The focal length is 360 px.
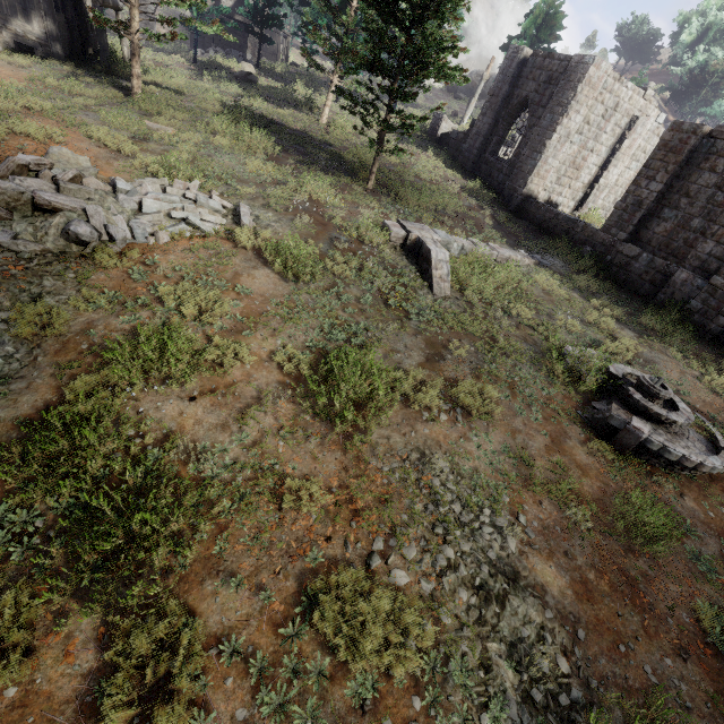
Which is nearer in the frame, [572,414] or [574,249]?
[572,414]

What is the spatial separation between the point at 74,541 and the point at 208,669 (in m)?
2.22

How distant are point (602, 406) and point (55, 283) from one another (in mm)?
12047

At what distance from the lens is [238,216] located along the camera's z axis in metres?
10.7

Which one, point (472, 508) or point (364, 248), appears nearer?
point (472, 508)

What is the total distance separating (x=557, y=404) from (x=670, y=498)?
2658mm

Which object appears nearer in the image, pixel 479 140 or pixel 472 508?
pixel 472 508

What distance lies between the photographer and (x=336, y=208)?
42.2ft

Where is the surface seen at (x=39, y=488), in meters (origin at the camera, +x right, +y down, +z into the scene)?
(-4.14, 1.62, 4.64)

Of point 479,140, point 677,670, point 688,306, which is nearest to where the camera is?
point 677,670

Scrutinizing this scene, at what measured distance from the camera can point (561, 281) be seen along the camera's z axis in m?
14.2

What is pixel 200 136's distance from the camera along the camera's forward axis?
1406 cm

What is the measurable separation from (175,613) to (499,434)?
6173 mm

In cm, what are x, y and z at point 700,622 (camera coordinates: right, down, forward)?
(500, 385, 534)

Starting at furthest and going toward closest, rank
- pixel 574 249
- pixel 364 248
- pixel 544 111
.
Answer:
pixel 544 111 > pixel 574 249 > pixel 364 248

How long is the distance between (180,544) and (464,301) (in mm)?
9744

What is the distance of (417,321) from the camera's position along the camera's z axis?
997 cm

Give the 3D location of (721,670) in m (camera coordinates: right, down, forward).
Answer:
(4.93, 4.23, 4.97)

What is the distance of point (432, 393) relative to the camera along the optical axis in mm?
7672

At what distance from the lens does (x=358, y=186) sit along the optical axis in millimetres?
14836

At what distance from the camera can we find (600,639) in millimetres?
5012

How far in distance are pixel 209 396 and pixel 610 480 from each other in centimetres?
785

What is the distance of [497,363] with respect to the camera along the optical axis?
921 cm
